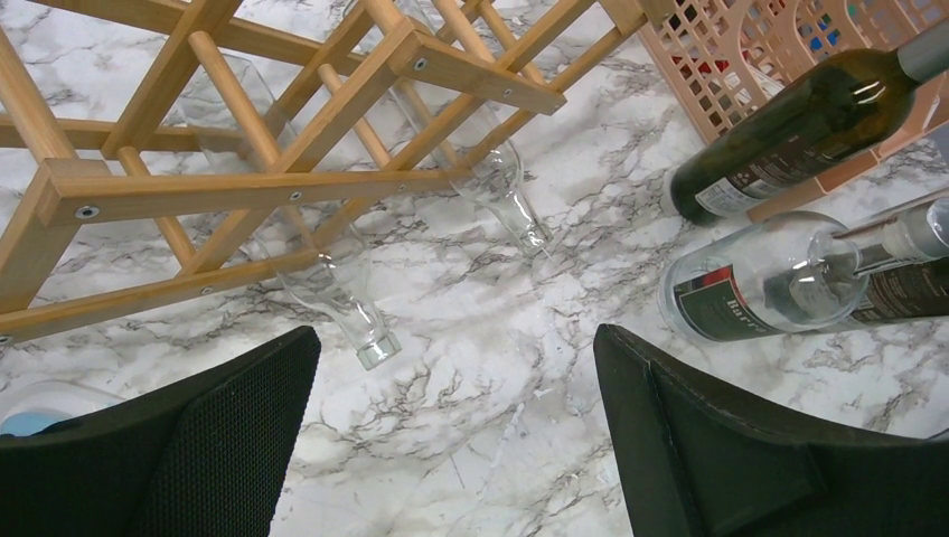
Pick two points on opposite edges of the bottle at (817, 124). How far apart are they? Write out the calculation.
Physical size: about 7.0 cm
Opposite edges: (795, 80), (838, 163)
Size in the image = sqrt((838 - 795)^2 + (163 - 80)^2) = 93 px
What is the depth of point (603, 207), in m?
0.495
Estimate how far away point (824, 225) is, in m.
0.346
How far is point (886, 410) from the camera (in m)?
0.510
